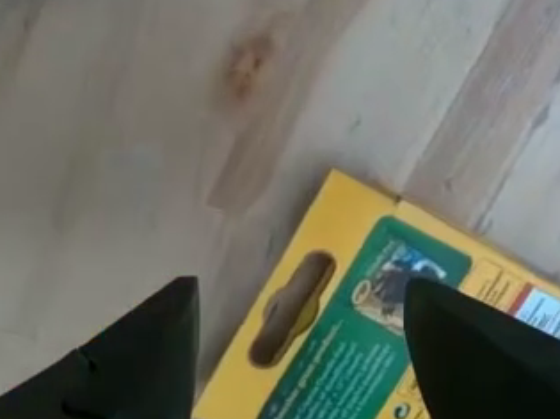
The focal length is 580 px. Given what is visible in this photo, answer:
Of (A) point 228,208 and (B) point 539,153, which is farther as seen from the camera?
(B) point 539,153

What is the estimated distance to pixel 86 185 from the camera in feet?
0.370

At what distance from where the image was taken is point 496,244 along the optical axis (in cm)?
16.5

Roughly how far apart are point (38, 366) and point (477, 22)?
0.126m

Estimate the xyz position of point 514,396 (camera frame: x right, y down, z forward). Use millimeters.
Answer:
(29, 23, 72)

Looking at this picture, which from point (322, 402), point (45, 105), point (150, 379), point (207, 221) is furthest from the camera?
point (322, 402)

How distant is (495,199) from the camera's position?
0.518ft

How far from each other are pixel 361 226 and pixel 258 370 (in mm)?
43

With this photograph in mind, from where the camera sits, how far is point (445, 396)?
91mm

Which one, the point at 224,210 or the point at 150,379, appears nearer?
the point at 150,379

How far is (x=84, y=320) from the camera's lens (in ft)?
0.406

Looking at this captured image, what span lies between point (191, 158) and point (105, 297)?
3.6 centimetres

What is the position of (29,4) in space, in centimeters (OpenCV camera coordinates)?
(-4.4, -3.6, 9.7)

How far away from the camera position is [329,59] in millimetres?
123

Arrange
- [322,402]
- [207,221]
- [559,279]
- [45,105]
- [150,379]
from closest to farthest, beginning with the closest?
[150,379] → [45,105] → [207,221] → [322,402] → [559,279]

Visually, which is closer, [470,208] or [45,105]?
[45,105]

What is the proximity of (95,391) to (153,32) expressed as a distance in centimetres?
6.9

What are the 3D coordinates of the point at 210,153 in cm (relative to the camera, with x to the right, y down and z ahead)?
(-1.5, -1.2, 12.1)

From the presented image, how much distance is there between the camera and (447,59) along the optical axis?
0.135 m

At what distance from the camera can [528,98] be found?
0.149 metres

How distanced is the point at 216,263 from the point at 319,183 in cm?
3.0

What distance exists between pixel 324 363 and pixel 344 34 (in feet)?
0.261

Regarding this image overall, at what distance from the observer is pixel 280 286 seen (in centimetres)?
13.8
